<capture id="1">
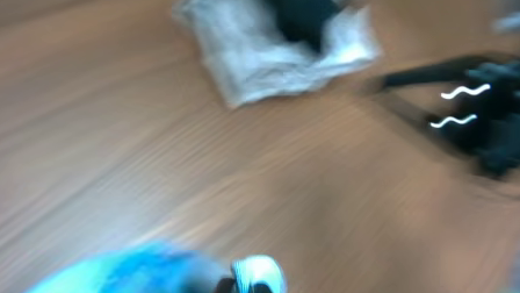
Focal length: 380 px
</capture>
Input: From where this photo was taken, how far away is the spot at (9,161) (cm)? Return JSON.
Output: {"estimate_cm": 46.0}
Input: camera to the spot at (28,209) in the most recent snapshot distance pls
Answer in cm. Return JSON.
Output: {"estimate_cm": 44.3}
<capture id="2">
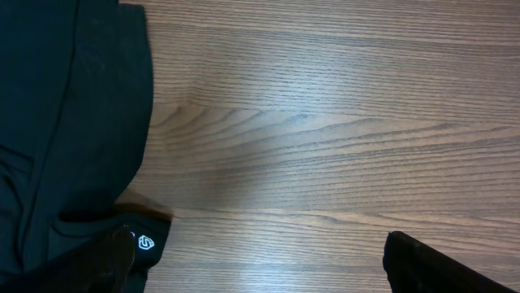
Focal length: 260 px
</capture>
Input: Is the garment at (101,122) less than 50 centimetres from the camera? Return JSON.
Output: {"estimate": true}
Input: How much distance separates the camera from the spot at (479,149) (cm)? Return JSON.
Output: {"estimate_cm": 33.1}
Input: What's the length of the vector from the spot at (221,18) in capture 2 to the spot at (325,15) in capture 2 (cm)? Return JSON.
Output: {"estimate_cm": 11.8}
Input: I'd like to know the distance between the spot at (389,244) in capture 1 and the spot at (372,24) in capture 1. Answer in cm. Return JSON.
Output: {"estimate_cm": 48.1}
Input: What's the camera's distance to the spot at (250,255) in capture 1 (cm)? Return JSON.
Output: {"estimate_cm": 51.5}
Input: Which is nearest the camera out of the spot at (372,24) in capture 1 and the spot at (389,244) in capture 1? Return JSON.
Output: {"estimate": "spot at (389,244) in capture 1"}
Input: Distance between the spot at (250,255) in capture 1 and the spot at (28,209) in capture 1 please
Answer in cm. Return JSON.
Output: {"estimate_cm": 28.8}
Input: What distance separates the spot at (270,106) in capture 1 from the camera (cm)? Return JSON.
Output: {"estimate_cm": 64.5}
